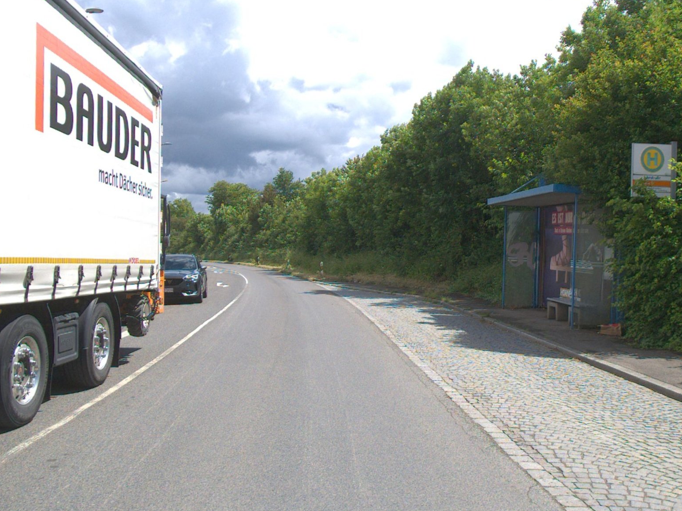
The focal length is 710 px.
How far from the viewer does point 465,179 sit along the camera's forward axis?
27.6 metres

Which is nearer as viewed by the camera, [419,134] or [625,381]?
[625,381]

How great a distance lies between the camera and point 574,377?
9.39 m

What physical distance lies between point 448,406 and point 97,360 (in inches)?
160

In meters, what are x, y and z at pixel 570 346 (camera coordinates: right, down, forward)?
(3.89, 1.47, 11.97)

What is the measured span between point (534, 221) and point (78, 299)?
46.6 ft

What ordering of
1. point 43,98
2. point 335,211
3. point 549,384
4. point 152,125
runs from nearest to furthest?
point 43,98 → point 549,384 → point 152,125 → point 335,211

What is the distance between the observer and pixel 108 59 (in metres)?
8.36

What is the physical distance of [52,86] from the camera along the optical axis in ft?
22.3

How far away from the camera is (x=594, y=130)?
44.7ft

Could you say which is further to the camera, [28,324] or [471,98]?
[471,98]

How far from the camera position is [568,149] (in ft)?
44.9

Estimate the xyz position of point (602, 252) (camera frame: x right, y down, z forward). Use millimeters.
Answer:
(5730, -63, 15419)

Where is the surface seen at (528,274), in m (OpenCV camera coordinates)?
(5.12, 0.49, 19.24)

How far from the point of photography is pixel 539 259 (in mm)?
19354

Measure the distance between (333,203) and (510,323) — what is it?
106ft

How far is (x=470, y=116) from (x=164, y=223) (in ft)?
61.8

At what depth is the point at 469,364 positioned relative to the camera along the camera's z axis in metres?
10.0

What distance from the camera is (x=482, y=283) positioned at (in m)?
25.2

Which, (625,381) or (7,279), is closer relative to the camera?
(7,279)

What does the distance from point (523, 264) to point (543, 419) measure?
12826 millimetres

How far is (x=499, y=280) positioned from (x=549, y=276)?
4958 millimetres

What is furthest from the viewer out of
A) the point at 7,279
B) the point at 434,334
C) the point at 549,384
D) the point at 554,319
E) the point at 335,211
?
the point at 335,211
